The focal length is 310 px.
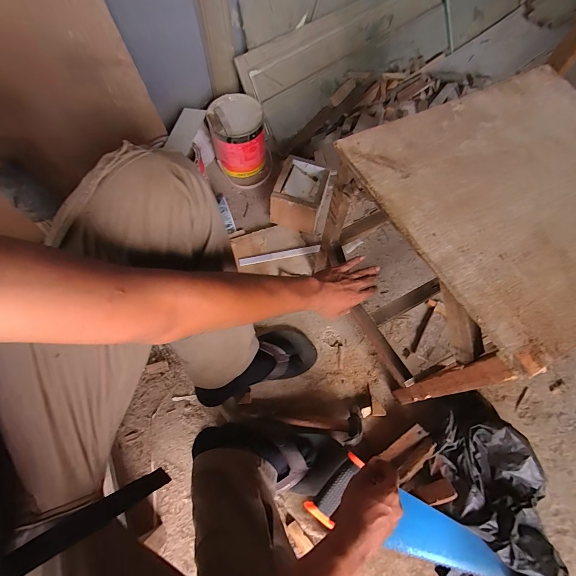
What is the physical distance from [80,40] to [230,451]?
2.614ft

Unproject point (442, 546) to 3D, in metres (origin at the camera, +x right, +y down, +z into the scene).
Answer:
(0.268, 0.447, 0.527)

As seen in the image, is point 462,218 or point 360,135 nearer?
point 462,218

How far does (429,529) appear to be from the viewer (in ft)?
1.76

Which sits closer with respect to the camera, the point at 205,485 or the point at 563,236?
the point at 563,236

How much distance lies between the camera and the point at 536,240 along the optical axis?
0.35 meters

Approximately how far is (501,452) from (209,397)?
0.58 metres

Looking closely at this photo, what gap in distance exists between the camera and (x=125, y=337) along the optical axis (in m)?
0.25

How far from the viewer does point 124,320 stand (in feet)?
0.80

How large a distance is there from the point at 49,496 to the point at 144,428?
39.4cm

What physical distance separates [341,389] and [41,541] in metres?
0.53

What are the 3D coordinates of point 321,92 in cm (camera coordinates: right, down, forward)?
(10.6, -61.2, 95.6)

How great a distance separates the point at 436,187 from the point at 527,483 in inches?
22.66

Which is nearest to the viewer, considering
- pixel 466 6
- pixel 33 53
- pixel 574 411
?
pixel 33 53

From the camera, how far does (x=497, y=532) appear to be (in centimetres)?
52.2

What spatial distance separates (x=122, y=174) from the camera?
302 mm

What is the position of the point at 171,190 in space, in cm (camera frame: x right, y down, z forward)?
(-11.9, -10.0, 31.3)

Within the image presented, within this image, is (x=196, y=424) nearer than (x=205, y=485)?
No

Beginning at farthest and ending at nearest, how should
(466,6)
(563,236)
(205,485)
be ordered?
(466,6), (205,485), (563,236)

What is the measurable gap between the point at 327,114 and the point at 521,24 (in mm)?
1077

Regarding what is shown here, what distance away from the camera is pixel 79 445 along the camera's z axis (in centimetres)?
32.6

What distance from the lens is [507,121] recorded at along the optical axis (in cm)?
42.6

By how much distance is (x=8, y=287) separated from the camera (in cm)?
19.0
